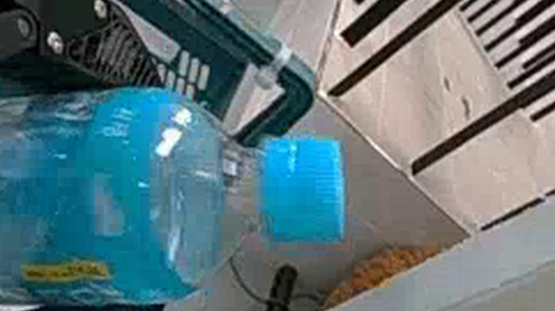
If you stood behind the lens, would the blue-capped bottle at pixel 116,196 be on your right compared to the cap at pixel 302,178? no
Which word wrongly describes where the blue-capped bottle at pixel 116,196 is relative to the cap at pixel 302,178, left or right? right
